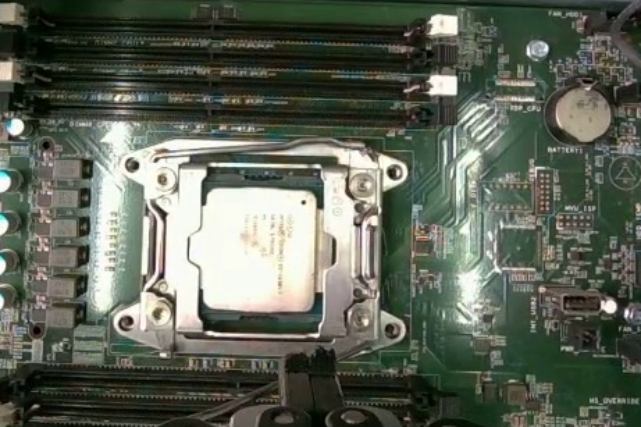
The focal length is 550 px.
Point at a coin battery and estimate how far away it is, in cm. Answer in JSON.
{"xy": [579, 111], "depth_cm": 19.4}
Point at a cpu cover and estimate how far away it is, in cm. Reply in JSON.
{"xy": [362, 231], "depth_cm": 19.1}
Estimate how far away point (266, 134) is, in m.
0.20
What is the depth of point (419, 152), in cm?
19.9
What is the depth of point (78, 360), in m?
0.19
